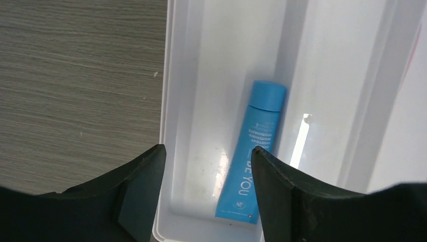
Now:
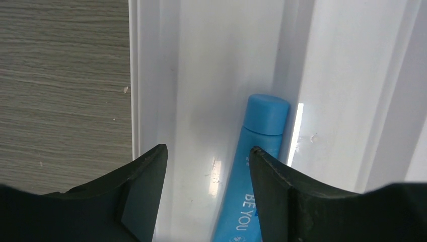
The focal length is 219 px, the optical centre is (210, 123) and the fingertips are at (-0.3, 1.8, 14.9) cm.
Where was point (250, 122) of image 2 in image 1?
[254, 100]
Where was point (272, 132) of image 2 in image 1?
[271, 109]
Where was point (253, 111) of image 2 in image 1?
[256, 92]
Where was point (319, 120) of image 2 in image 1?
[311, 104]
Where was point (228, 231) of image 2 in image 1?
[232, 195]
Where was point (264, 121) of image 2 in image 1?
[265, 99]
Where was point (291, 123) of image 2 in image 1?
[287, 105]
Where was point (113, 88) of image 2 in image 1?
[145, 73]
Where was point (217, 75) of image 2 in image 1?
[229, 64]
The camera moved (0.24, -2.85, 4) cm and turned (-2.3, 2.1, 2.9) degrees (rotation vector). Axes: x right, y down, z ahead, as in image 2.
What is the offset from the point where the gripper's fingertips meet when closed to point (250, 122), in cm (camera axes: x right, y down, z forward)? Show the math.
In image 1: (254, 100)
Lens distortion: small
Corrected for the turn = (254, 100) rotated by (2.3, -2.1, -2.9) degrees = (244, 89)
Shift in y = 89 - 122 = -33 px
Pixels from centre = 89 - 123 = -34 px
Depth = (focal length * move down - pixels from centre * move ahead) / shift = (219 * (-2.85) - (-34) * 4) / (-33) = (-624.15 - (-136)) / (-33) = -488.15 / (-33) = 14.8 cm
Right of the camera = (x - centre x) * depth / focal length = (250 - 210) * 14.8 / 219 = 2.7 cm
Down from the camera = (y - centre y) * depth / focal length = (122 - 123) * 14.8 / 219 = -0.1 cm
From the fingertips = (right, down, depth) - fingertips = (2.7, -0.1, 14.8) - (-0.3, 1.8, 14.9) = (3.0, -1.9, -0.1) cm
Is that point where the fingertips would close? maybe
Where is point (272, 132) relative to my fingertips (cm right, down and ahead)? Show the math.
In image 1: (271, 109)
Lens distortion: small
Corrected for the turn = (271, 109) rotated by (2.3, -2.1, -2.9) degrees = (262, 97)
Shift in y = 97 - 132 = -35 px
Pixels from centre = 97 - 123 = -26 px
Depth = (focal length * move down - pixels from centre * move ahead) / shift = (219 * (-2.85) - (-26) * 4) / (-35) = (-624.15 - (-104)) / (-35) = -520.15 / (-35) = 14.9 cm
Right of the camera = (x - centre x) * depth / focal length = (272 - 210) * 14.9 / 219 = 4.2 cm
Down from the camera = (y - centre y) * depth / focal length = (132 - 123) * 14.9 / 219 = 0.6 cm
From the fingertips = (right, down, depth) - fingertips = (4.2, 0.6, 14.9) - (-0.3, 1.8, 14.9) = (4.5, -1.2, 0.0) cm
Is that point where the fingertips would close? maybe
